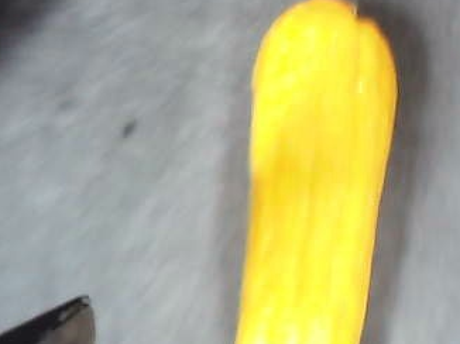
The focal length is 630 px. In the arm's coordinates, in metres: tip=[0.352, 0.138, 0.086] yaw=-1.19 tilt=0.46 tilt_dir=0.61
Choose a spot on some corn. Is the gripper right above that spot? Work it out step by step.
Corn: pixel (309, 230)
Where the gripper would land: (340, 297)
Offset right in the image ≈ -0.009 m
Offset up in the image ≈ 0.019 m
Image right, in the arm's axes = (cos(yaw), sin(yaw)) = (cos(-1.19), sin(-1.19)) = (0.372, -0.928)
Image up, in the arm's axes = (-sin(yaw), cos(yaw)) = (0.928, 0.372)
Move = offset right × image right + offset up × image up = -0.009 × (0.372, -0.928) + 0.019 × (0.928, 0.372) = (0.014, 0.015) m
Target = tip + move = (0.352, 0.138) + (0.014, 0.015) = (0.366, 0.153) m
Length of the move = √(0.014² + 0.015²) = 0.021 m
Lined up (within 0.02 m)? 0.021 ≥ 0.02, so no
